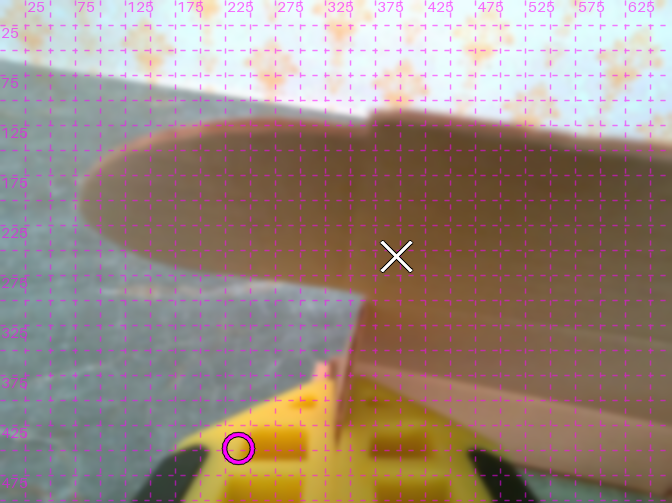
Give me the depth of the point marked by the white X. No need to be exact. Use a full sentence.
From the viewpoint of this photo, the point marked by the white X is 61 millimeters away.
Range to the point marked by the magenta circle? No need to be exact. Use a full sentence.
From the look of it, the point marked by the magenta circle is 65 millimeters from the camera.
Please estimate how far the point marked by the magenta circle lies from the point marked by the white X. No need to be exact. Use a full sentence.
The point marked by the magenta circle and the point marked by the white X are 39 millimeters apart.
